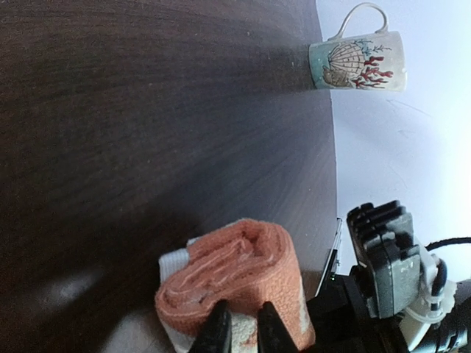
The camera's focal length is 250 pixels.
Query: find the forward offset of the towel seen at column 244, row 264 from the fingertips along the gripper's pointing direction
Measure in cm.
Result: 1.3 cm
